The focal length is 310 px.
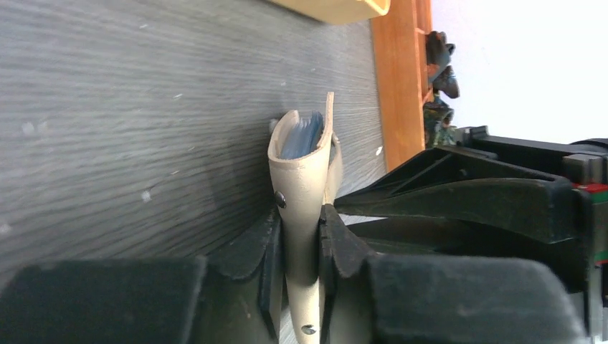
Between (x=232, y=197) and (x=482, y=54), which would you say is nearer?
(x=232, y=197)

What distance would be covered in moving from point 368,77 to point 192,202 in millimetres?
277

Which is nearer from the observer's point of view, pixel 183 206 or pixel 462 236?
pixel 183 206

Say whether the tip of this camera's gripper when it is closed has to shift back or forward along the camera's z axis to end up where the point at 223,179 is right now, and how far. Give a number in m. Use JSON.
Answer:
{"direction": "back", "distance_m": 0.022}

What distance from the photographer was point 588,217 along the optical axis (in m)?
0.109

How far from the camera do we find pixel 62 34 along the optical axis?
0.251 ft

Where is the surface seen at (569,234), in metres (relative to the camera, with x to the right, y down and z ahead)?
(0.096, 0.022, 0.111)

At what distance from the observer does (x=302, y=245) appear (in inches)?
4.92

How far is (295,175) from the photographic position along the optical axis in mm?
112

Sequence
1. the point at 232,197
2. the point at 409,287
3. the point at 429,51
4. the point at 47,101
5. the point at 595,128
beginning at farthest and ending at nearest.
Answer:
the point at 595,128 → the point at 429,51 → the point at 232,197 → the point at 47,101 → the point at 409,287

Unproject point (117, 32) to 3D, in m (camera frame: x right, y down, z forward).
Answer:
(-0.054, -0.041, 0.089)

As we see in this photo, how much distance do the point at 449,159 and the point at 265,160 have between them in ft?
0.343

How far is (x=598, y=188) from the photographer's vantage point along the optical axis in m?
0.111

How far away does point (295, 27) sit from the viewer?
0.613 feet

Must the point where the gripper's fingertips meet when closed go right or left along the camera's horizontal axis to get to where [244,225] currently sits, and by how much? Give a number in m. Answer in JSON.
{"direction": "left", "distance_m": 0.024}

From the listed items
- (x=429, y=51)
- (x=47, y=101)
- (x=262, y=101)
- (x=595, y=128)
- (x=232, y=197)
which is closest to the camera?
(x=47, y=101)

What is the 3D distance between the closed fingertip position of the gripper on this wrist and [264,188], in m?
0.021

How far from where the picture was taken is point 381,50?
0.355 metres

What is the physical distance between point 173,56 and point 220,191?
0.053 metres

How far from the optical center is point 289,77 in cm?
17.9

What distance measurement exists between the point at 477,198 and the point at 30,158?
15.3 cm

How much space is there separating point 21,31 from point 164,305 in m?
0.075

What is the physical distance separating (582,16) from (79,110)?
694 millimetres

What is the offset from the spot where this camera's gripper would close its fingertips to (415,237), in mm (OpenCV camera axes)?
(65, 18, 24)

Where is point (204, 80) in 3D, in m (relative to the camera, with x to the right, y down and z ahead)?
(-0.038, -0.036, 0.120)

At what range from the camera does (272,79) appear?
0.163 meters

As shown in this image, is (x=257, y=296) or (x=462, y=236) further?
(x=462, y=236)
